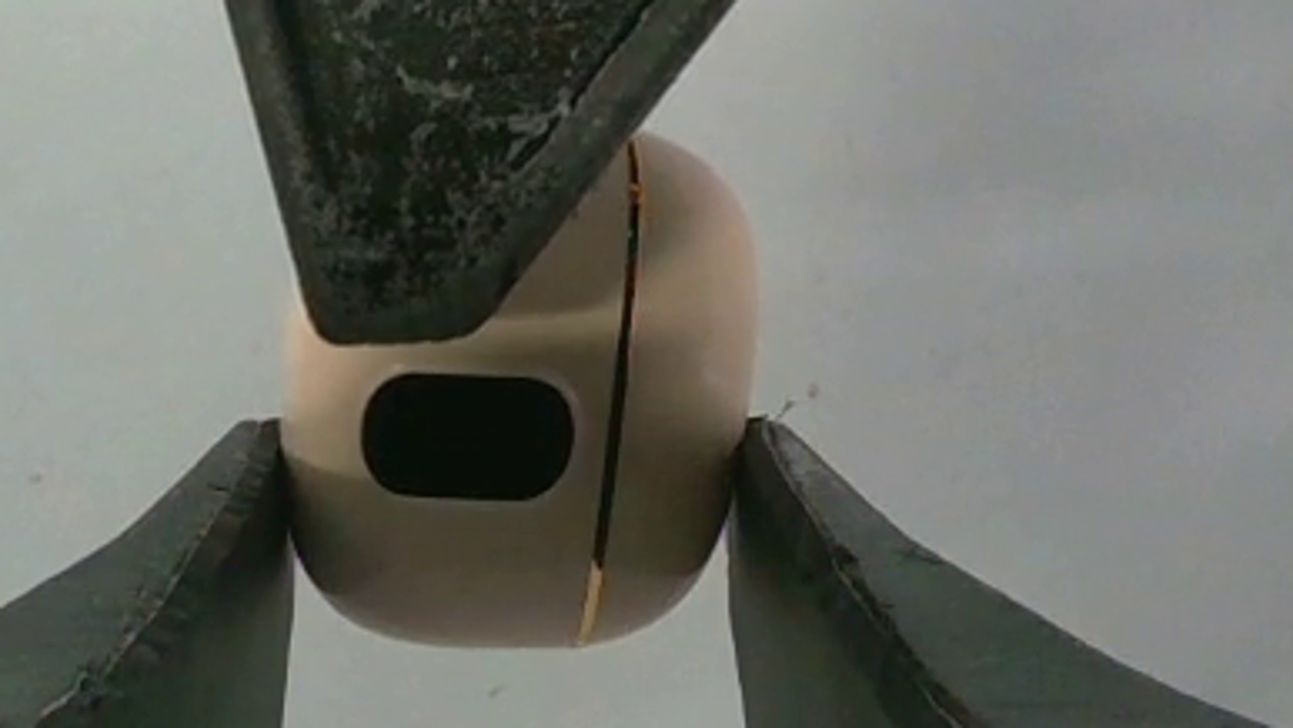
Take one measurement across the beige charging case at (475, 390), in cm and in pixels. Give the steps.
Physical size: about 4.3 cm
Opposite edges: (285, 390), (746, 390)
Apparent size = 746 - 285 = 461 px
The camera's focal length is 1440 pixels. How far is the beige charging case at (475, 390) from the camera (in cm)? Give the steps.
Distance = focal length * physical size / apparent size = 1440 * 4.3 / 461 = 13.4 cm
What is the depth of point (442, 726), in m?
0.366
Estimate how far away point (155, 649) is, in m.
0.086
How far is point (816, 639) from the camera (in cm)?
10.1
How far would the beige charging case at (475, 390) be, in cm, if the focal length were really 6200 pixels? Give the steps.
Distance = focal length * physical size / apparent size = 6200 * 4.3 / 461 = 57.8 cm
